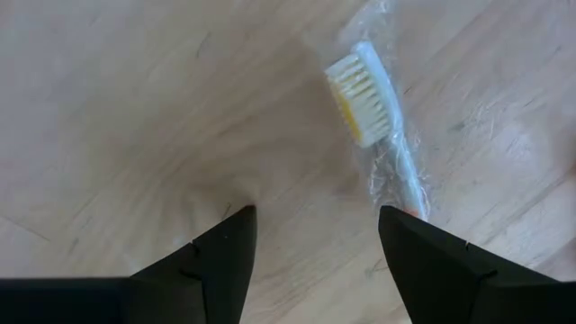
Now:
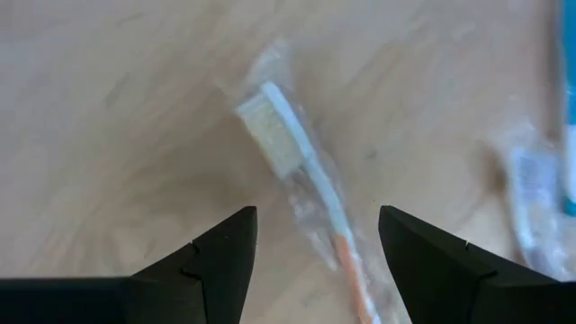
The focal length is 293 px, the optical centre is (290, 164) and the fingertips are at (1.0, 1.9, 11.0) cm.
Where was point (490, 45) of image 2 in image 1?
out of view
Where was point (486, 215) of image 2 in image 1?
[560, 199]
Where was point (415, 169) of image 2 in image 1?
[498, 144]
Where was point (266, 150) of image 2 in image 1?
[350, 117]
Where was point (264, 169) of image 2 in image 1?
[345, 138]
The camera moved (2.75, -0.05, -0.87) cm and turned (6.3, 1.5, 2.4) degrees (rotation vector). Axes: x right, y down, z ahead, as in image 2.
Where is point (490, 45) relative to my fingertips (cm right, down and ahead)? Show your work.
In image 1: out of view, so can't triangulate
Depth ≈ 12.4 cm
Right of the camera ≈ 8.6 cm
Down from the camera ≈ -5.1 cm
From the fingertips = (right, down, depth) - fingertips = (8.6, -5.1, 12.4) - (1.0, 1.9, 11.0) = (7.6, -7.0, 1.4) cm
Between the fingers? no
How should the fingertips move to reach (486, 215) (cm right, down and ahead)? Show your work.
In image 1: (560, 199)
Lens distortion: small
With the camera's turn undone = (560, 199) rotated by (-6.3, -1.5, -2.4) degrees = (552, 220)
Shift in x = 552 - 486 = 66 px
Pixels from centre = 552 - 290 = 262 px
Depth = (focal length · move right - pixels from centre · move ahead) / shift = (293 · 2.75 - 262 · (-0.87)) / 66 = (805.75 - (-227.94)) / 66 = 1033.69 / 66 = 15.7 cm
Right of the camera ≈ 10.7 cm
Down from the camera ≈ 2.7 cm
From the fingertips = (right, down, depth) - fingertips = (10.7, 2.7, 15.7) - (1.0, 1.9, 11.0) = (9.7, 0.8, 4.7) cm
Between the fingers? no
